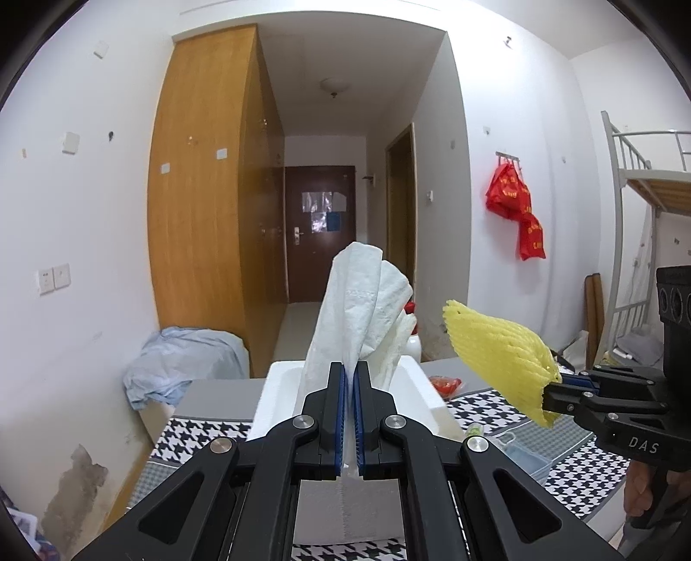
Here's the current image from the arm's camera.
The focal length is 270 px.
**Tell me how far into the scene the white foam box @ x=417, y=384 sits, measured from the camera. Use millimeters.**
269

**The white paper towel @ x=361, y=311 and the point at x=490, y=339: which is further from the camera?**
point at x=490, y=339

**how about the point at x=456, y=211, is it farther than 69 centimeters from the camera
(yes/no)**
yes

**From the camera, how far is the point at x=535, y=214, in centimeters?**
138.3

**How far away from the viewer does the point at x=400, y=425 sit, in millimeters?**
76

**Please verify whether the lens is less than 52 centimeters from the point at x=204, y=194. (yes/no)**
no

